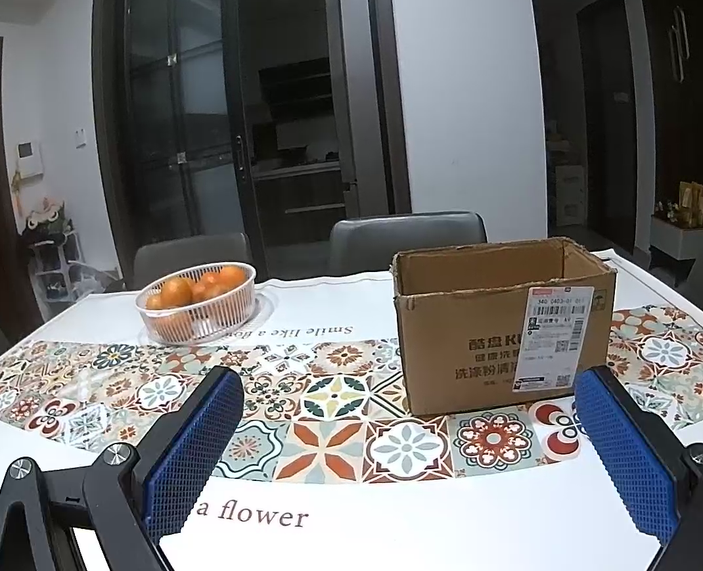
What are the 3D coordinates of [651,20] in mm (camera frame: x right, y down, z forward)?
(1868, -1693, 1627)

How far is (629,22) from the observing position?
1.86 meters

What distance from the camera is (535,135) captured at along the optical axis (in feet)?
4.70

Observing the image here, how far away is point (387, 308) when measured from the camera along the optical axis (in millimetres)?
713

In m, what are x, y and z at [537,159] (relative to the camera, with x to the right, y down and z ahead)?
(0.753, -0.513, 1.467)

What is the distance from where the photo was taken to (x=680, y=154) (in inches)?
75.30

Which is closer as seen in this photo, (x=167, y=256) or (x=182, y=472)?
(x=182, y=472)

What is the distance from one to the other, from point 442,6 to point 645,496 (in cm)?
170.1

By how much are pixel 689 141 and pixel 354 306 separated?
267.2cm

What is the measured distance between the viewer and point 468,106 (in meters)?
1.43

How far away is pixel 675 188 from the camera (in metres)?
2.00

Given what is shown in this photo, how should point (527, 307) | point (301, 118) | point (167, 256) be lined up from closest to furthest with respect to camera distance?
point (527, 307)
point (167, 256)
point (301, 118)

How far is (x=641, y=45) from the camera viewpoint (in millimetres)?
1804

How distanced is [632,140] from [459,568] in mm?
3100

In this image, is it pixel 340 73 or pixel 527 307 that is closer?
pixel 527 307

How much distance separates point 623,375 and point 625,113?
9.513ft

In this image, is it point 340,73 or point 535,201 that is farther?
point 340,73

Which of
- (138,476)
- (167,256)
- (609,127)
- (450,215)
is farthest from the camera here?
(609,127)

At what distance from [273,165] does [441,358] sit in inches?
148.53

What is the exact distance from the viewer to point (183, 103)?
5.556 feet

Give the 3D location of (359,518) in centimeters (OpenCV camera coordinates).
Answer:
(0.0, 20.5, 31.6)

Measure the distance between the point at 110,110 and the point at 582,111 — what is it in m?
3.74

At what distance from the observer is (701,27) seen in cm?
152.4
